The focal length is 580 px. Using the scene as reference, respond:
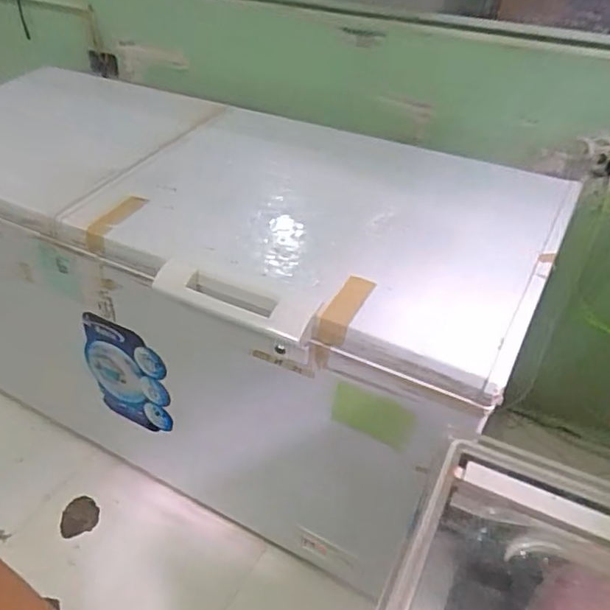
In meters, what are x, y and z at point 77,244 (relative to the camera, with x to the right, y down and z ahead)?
(-0.464, -0.123, 1.139)

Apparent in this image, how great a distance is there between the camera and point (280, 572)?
1415 mm

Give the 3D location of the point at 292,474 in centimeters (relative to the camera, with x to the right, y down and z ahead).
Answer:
(-3.5, 41.5, 138.1)

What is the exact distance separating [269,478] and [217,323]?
0.547 metres

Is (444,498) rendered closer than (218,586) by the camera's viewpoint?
Yes

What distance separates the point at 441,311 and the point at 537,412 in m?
0.788

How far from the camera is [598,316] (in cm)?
155.8

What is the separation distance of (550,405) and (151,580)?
4.214ft

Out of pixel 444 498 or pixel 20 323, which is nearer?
pixel 444 498

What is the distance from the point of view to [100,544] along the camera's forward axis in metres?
1.464

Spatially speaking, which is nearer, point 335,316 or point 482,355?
point 335,316

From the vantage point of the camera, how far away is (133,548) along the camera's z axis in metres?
1.468

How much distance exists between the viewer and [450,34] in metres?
1.503

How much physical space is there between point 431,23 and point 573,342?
2.914 ft

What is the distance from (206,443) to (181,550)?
0.298 m

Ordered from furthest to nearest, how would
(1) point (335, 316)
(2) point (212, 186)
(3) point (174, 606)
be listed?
1. (3) point (174, 606)
2. (2) point (212, 186)
3. (1) point (335, 316)

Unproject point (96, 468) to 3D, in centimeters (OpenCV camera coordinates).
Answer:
(-61.7, 48.6, 161.3)

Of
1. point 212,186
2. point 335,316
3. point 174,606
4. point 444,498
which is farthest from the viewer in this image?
point 174,606

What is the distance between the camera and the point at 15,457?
5.466 ft

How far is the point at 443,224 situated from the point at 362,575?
83.6cm

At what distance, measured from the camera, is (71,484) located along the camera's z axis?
62.33 inches

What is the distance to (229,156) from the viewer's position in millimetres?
1333

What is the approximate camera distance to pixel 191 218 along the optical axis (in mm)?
1171
